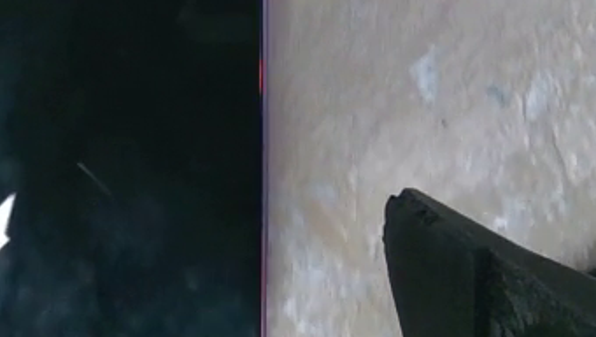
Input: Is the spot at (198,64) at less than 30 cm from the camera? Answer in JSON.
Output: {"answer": true}
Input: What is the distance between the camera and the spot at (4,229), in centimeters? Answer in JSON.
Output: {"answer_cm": 17.9}
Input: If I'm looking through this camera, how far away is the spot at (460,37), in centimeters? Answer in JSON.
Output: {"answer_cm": 18.9}
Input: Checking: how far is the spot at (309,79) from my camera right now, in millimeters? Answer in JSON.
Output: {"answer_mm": 187}
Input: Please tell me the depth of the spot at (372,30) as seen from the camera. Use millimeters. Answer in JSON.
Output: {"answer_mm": 186}
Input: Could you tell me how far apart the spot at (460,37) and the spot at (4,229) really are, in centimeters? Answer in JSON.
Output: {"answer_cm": 11.9}
